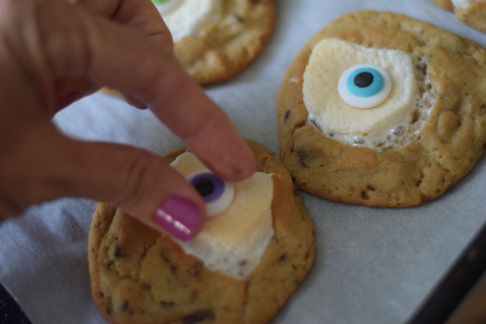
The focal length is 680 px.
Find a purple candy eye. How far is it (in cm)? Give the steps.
Position in the image: (212, 190)
Opposite edges: (195, 171), (227, 207)
Apparent size = √((227 - 195)² + (207 - 171)²) = 48 px
Real size ≈ 1.4 cm
Distance = focal length × real size / apparent size = 680 × 1.4 / 48 = 19.8 cm
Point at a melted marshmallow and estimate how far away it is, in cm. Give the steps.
Position in the image: (369, 119)
Opposite edges: (303, 77), (427, 114)
Apparent size = √((427 - 303)² + (114 - 77)²) = 129 px
Real size ≈ 4.4 cm
Distance = focal length × real size / apparent size = 680 × 4.4 / 129 = 23.2 cm
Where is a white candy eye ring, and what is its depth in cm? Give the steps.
Position in the image: (364, 86)
Opposite edges: (337, 89), (391, 82)
Apparent size = √((391 - 337)² + (89 - 82)²) = 54 px
Real size ≈ 1.8 cm
Distance = focal length × real size / apparent size = 680 × 1.8 / 54 = 22.7 cm
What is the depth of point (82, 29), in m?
0.171
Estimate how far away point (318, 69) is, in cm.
24.1
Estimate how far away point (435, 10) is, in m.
0.270
